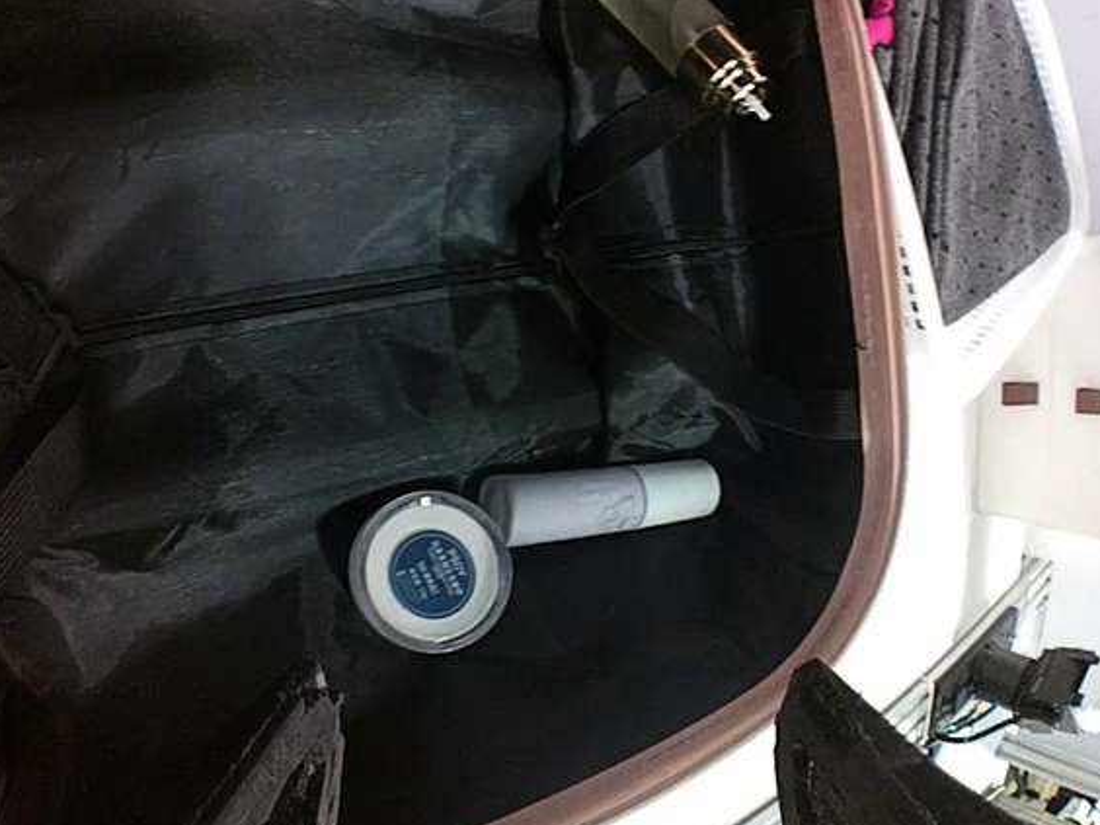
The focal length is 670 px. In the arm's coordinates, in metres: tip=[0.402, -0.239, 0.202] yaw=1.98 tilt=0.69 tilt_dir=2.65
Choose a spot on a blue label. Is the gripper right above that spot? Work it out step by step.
Blue label: at (430, 572)
Going straight down, the gripper lands at: (315, 485)
Offset right in the picture ~ 0.040 m
Offset up in the picture ~ -0.035 m
Picture right, in the arm's axes = (cos(yaw), sin(yaw)) = (cos(1.98), sin(1.98)) = (-0.398, 0.917)
Picture up, in the arm's axes = (-sin(yaw), cos(yaw)) = (-0.917, -0.398)
Move = offset right * picture right + offset up * picture up = 0.040 * (-0.398, 0.917) + (-0.035) * (-0.917, -0.398) = (0.016, 0.051) m
New position = tip + move = (0.402, -0.239) + (0.016, 0.051) = (0.418, -0.188) m
Distance to move = sqrt(0.016**2 + 0.051**2) = 0.053 m
Lined up (within 0.02 m)? 0.053 >= 0.02, so no
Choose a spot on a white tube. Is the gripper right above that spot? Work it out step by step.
White tube: at (603, 500)
Going straight down, the gripper lands at: (315, 485)
Offset right in the picture ~ 0.122 m
Offset up in the picture ~ -0.016 m
Picture right, in the arm's axes = (cos(yaw), sin(yaw)) = (cos(1.98), sin(1.98)) = (-0.398, 0.917)
Picture up, in the arm's axes = (-sin(yaw), cos(yaw)) = (-0.917, -0.398)
Move = offset right * picture right + offset up * picture up = 0.122 * (-0.398, 0.917) + (-0.016) * (-0.917, -0.398) = (-0.034, 0.118) m
New position = tip + move = (0.402, -0.239) + (-0.034, 0.118) = (0.368, -0.121) m
Distance to move = sqrt((-0.034)**2 + 0.118**2) = 0.123 m
Lined up (within 0.02 m)? 0.123 >= 0.02, so no
